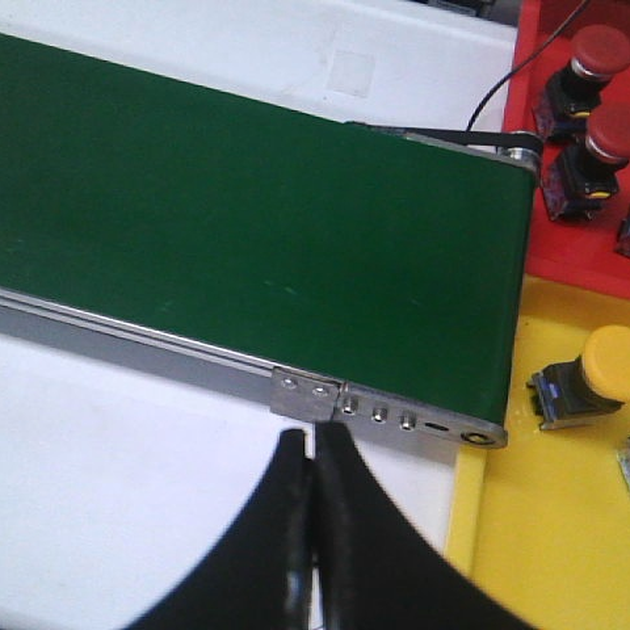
Input: In a list sorted by decreasing x-coordinate, would an object exactly at the image centre come before or after the yellow tray @ (550, 534)?
Output: after
Input: Sweeping sideways from the photo's centre, which direction gets you to the edge without ever passing the red button @ (603, 49), left or right?
Output: left
